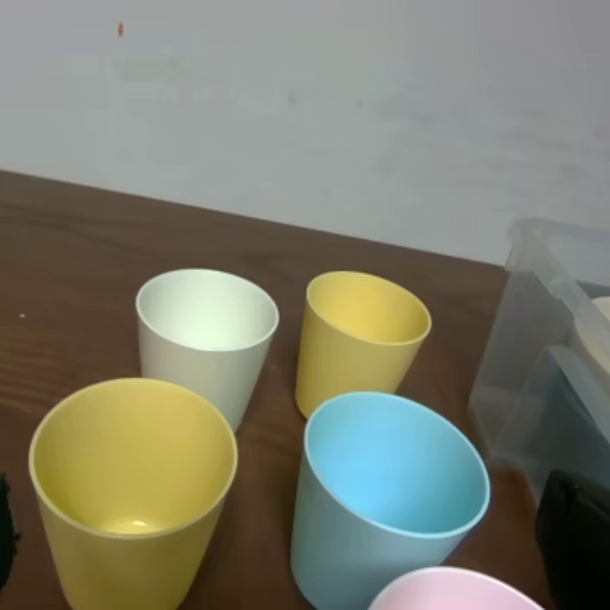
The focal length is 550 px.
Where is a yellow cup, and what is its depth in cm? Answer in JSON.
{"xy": [368, 319], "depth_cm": 35.8}
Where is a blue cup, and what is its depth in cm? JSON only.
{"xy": [393, 483], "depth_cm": 27.1}
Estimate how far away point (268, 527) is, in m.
0.285
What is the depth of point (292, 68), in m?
0.513
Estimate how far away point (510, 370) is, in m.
0.348
